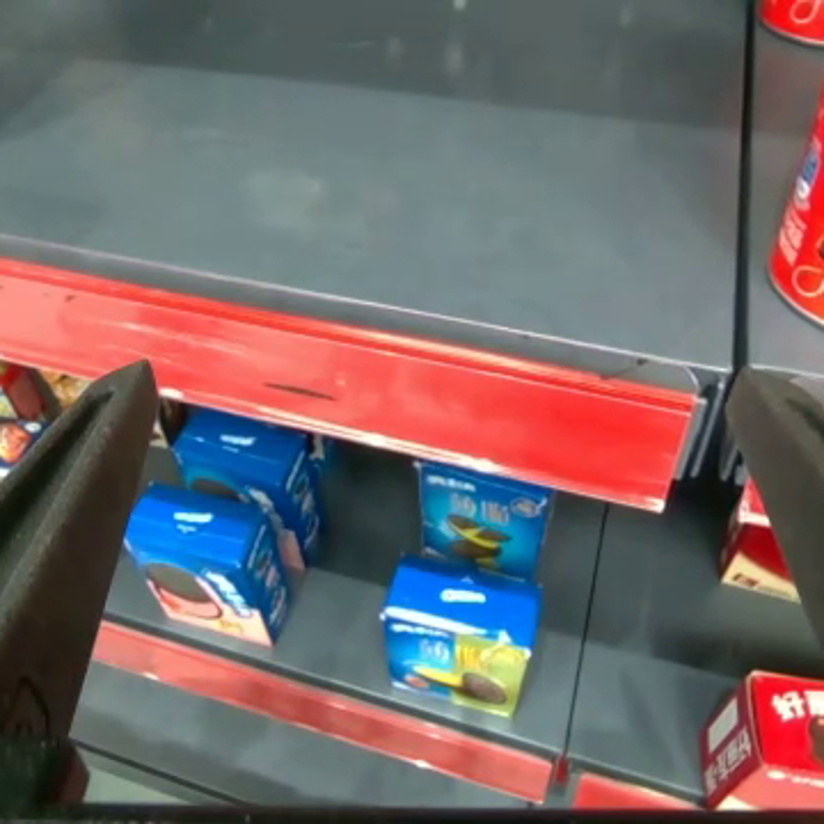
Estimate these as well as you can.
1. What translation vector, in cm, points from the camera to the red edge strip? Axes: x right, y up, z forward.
[-2.5, -25.6, 61.1]
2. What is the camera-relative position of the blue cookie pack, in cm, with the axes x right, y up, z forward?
[4.3, -13.7, 49.7]
